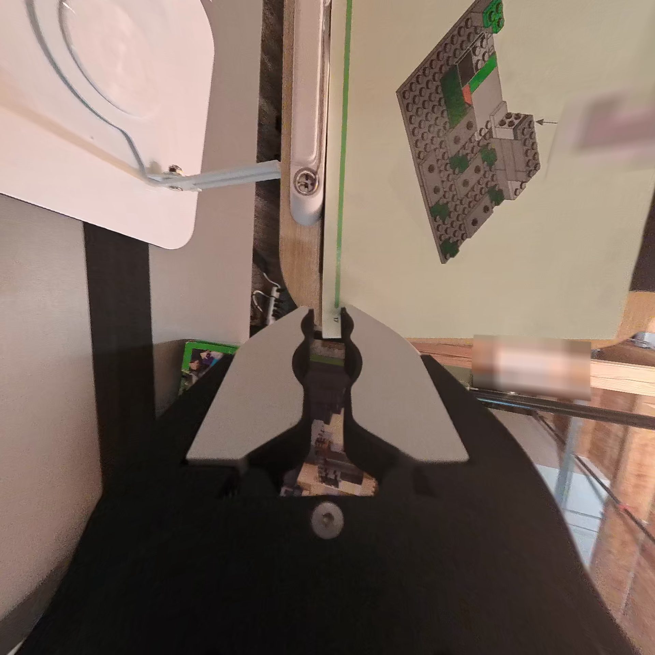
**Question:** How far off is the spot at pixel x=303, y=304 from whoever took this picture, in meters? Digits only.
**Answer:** 0.152

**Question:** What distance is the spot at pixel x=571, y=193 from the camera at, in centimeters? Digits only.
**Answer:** 14.3

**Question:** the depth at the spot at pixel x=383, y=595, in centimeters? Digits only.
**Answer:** 4.1

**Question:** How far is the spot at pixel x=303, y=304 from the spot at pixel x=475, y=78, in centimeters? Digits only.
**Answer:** 13.3

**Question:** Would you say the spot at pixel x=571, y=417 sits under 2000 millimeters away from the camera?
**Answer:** No

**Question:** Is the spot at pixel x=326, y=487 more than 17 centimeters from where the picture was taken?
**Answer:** Yes

